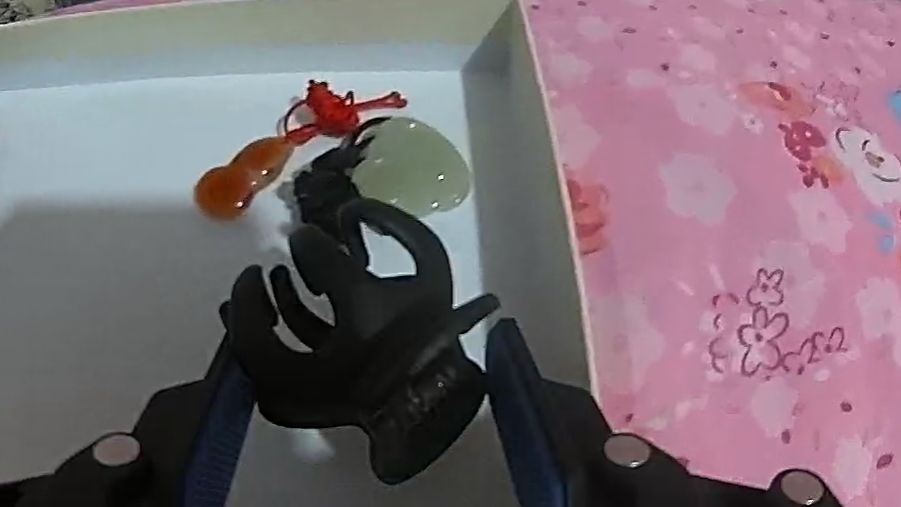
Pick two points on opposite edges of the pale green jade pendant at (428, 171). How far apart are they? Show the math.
Actual span ≈ 3.4 cm
Edges: (363, 147), (472, 188)
Span in the image = √((472 - 363)² + (188 - 147)²) = 116 px
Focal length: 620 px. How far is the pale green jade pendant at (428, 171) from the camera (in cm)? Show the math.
Depth = focal length × actual span / span in the image = 620 × 3.4 / 116 = 18.2 cm
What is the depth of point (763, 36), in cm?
21.8
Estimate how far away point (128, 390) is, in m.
0.151
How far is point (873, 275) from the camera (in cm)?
14.2
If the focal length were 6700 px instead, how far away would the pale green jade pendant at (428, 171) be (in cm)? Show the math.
Depth = focal length × actual span / span in the image = 6700 × 3.4 / 116 = 196.4 cm
